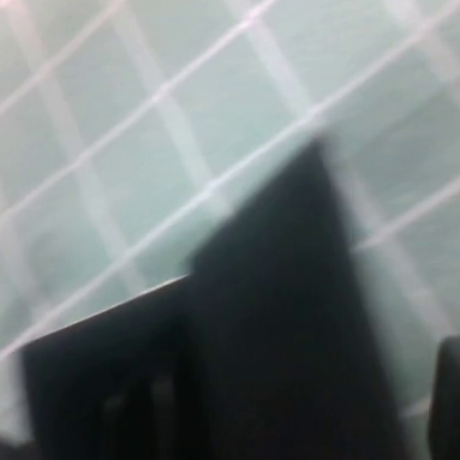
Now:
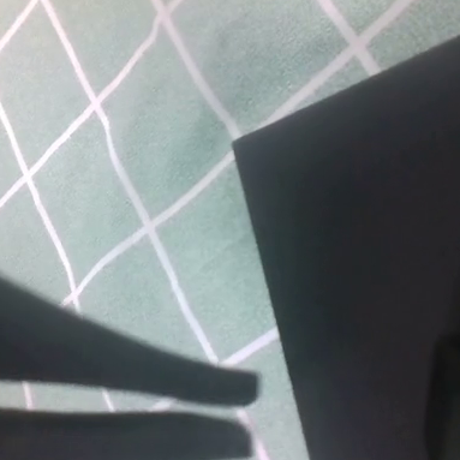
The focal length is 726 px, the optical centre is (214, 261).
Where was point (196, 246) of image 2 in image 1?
[6, 389]
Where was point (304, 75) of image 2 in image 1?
[90, 275]
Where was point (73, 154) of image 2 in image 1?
out of view
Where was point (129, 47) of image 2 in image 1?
out of view
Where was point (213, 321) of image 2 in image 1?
hidden
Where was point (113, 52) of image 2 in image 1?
out of view
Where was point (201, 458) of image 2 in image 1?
out of view
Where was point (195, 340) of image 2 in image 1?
out of view
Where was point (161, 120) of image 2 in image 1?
out of view
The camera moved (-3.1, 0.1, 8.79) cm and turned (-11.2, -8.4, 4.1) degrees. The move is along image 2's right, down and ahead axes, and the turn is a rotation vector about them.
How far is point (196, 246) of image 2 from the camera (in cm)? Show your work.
Same point in image 1: (6, 389)
Lens distortion: small
Corrected for the turn = (6, 389) rotated by (11.2, 8.4, -4.1) degrees = (124, 254)
Shift in x = 124 - 196 = -72 px
Pixels from centre = 124 - 214 = -90 px
Depth = (focal length * move right - pixels from centre * move ahead) / shift = (726 * (-3.1) - (-90) * 8.79) / (-72) = (-2250.6 - (-791.1)) / (-72) = -1459.5 / (-72) = 20.3 cm
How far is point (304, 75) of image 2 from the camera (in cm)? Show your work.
Same point in image 1: (90, 275)
Lens distortion: small
Corrected for the turn = (90, 275) rotated by (11.2, 8.4, -4.1) degrees = (193, 138)
Shift in x = 193 - 304 = -111 px
Pixels from centre = 193 - 214 = -21 px
Depth = (focal length * move right - pixels from centre * move ahead) / shift = (726 * (-3.1) - (-21) * 8.79) / (-111) = (-2250.6 - (-184.59)) / (-111) = -2066.01 / (-111) = 18.6 cm
